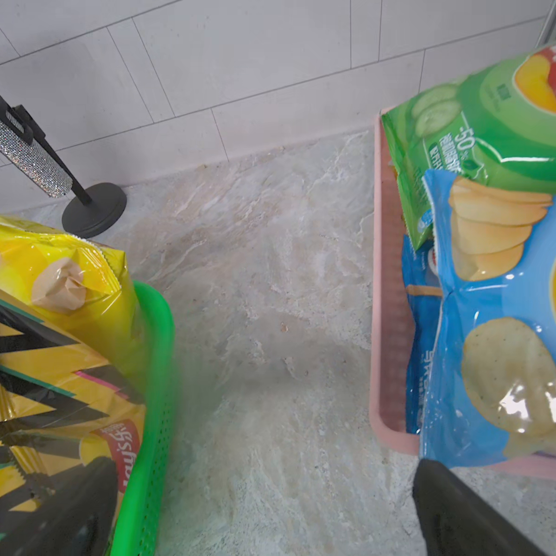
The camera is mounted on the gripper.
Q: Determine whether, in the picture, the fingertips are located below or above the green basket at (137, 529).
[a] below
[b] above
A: [b]
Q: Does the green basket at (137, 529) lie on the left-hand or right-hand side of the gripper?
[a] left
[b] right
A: [a]
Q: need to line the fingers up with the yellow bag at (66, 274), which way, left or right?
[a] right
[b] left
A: [b]
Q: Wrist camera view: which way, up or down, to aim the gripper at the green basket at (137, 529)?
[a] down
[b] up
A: [a]
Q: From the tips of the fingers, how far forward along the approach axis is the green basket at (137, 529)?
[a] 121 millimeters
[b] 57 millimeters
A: [b]
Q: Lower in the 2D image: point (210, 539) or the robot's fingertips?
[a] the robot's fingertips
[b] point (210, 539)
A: [b]
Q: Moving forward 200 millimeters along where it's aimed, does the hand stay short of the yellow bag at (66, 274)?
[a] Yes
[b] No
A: [b]
